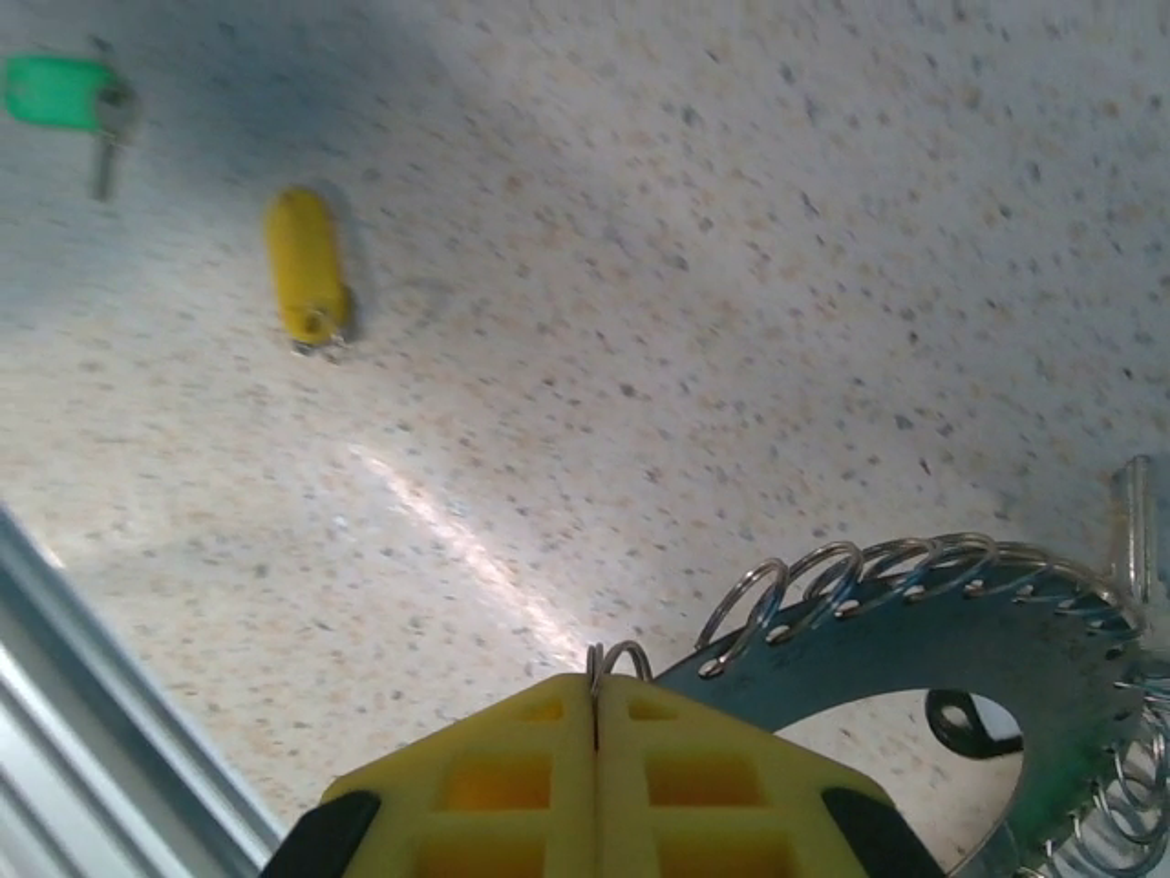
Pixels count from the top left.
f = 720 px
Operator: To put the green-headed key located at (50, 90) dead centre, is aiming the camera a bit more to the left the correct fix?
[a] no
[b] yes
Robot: b
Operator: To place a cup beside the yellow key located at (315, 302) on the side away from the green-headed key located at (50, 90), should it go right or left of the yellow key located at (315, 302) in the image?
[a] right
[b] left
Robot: a
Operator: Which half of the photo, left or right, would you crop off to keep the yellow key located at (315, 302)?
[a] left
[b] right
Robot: b
